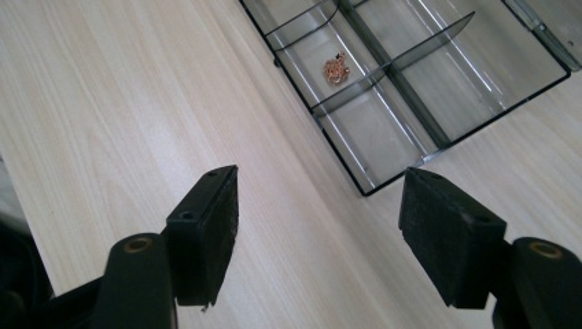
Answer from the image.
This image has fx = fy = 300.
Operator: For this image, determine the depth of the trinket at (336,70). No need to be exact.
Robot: about 0.21 meters
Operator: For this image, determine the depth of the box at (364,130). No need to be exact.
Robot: about 0.20 meters
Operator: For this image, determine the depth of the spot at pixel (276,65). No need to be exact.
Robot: about 0.22 meters
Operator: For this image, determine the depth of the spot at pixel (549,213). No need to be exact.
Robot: about 0.18 meters
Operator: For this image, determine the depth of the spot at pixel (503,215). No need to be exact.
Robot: about 0.18 meters
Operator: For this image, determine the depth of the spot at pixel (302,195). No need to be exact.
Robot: about 0.20 meters
